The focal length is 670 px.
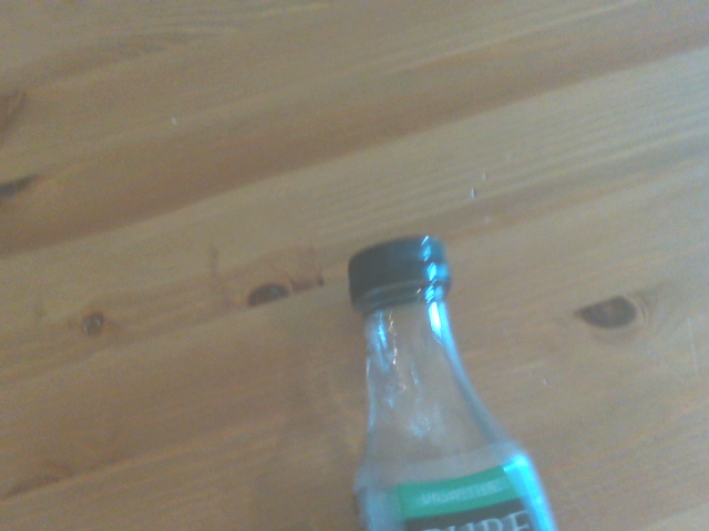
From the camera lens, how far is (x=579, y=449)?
12.04 inches

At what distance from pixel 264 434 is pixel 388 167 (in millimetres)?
153

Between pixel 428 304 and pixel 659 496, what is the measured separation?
13.8cm

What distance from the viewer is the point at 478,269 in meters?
0.339

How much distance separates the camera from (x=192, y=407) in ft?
1.043

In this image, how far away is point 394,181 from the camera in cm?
35.9

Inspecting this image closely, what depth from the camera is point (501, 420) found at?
312 mm

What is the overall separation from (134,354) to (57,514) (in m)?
0.077

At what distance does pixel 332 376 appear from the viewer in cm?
32.2

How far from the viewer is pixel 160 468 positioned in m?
0.308

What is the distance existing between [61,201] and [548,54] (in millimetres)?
281

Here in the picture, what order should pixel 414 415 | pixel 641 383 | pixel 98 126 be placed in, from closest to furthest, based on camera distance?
pixel 414 415, pixel 641 383, pixel 98 126

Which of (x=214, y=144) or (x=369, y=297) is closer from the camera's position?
(x=369, y=297)

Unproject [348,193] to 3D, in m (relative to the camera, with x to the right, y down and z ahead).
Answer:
(-0.003, -0.039, 0.358)

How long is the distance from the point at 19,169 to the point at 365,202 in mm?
189

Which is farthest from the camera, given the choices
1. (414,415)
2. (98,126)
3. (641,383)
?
(98,126)

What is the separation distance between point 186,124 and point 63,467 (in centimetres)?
18.8

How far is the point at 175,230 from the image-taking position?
13.85 inches

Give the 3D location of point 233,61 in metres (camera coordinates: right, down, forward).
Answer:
(-0.070, -0.118, 0.391)

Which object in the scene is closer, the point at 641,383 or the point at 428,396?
the point at 428,396

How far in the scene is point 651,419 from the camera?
310 millimetres

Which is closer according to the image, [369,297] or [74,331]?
[369,297]

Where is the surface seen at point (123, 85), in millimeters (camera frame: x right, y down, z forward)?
(-132, -103, 387)
